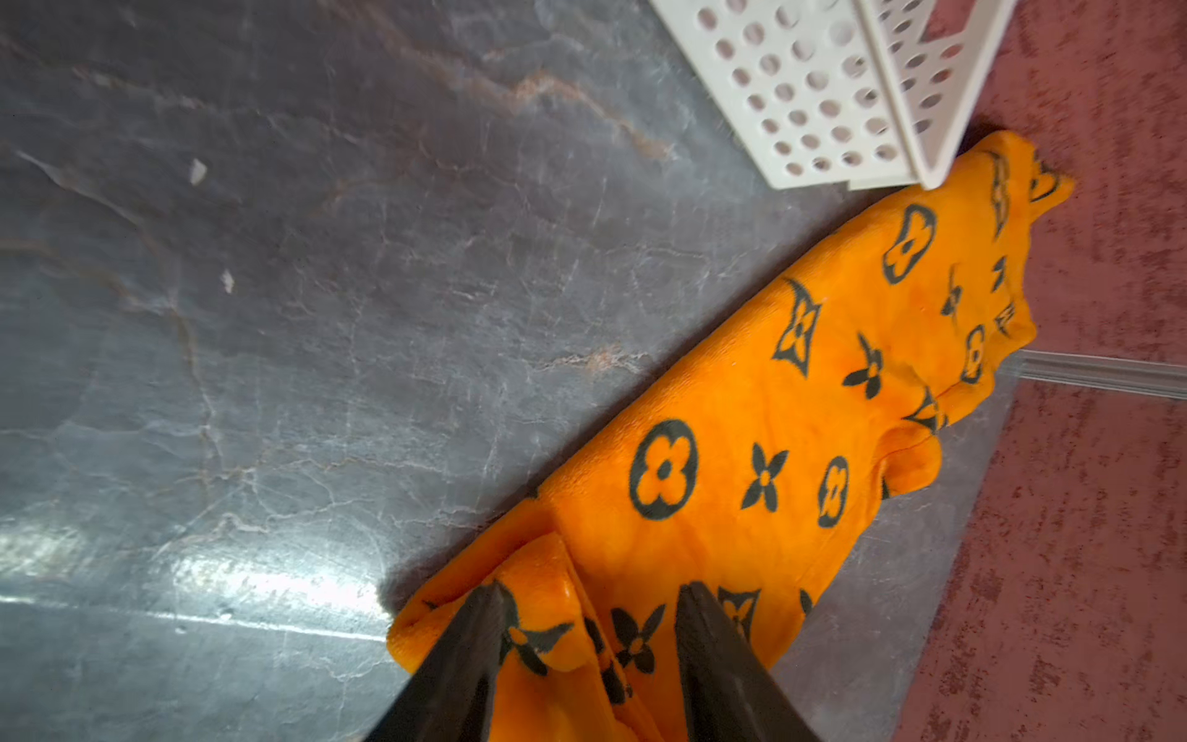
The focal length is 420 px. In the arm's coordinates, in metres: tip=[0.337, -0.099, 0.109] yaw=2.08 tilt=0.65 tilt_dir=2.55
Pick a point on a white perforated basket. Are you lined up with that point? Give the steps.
White perforated basket: pixel (842, 99)
Spot straight below the gripper: (459, 456)
Gap right in the image ≈ 0.156 m
Gap up in the image ≈ 0.140 m
Image right, in the arm's axes = (cos(yaw), sin(yaw)) = (cos(2.08), sin(2.08)) = (-0.487, 0.873)
Image up, in the arm's axes = (-sin(yaw), cos(yaw)) = (-0.873, -0.487)
Move = gap right × image right + gap up × image up = 0.156 × (-0.487, 0.873) + 0.140 × (-0.873, -0.487) = (-0.198, 0.068) m
Goal = tip + move = (0.337, -0.099) + (-0.198, 0.068) = (0.139, -0.031) m
Length of the move = √((-0.198)² + 0.068²) = 0.209 m
Lined up (within 0.02 m)? 0.209 ≥ 0.02, so no
